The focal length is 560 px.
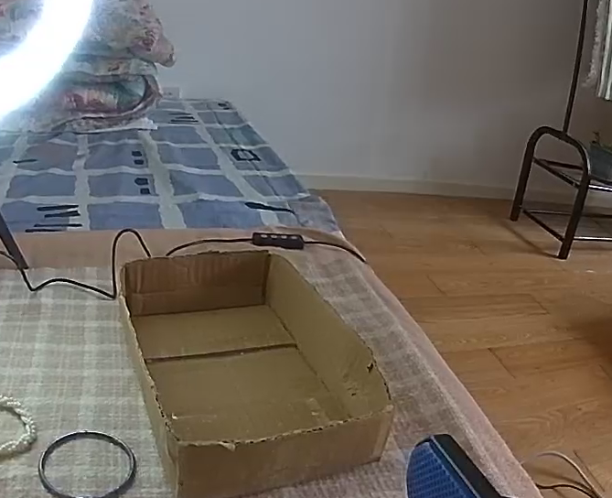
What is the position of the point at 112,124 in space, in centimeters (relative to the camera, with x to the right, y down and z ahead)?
(-44.7, -29.8, 125.3)

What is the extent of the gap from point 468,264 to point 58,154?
117.6cm

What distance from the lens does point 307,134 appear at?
1943mm

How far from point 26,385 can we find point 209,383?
0.525 ft

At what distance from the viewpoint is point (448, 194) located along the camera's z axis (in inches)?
87.51

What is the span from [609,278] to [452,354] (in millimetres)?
906

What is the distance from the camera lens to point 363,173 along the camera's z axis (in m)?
2.071

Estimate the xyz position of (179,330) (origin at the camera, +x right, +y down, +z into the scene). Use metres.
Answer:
(-0.122, 0.080, 0.537)

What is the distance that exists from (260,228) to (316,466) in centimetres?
46.3

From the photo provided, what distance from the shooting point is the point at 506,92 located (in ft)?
6.900

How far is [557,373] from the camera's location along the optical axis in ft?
3.902

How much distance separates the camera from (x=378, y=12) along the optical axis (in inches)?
71.75

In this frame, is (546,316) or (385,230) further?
(385,230)

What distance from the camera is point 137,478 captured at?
366mm

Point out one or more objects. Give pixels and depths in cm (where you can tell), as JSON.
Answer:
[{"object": "dark bangle", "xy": [89, 468]}, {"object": "open cardboard box", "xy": [348, 426], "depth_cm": 36.7}]

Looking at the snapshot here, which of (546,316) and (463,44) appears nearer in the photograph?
(546,316)

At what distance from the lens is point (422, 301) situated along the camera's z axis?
139.4 cm
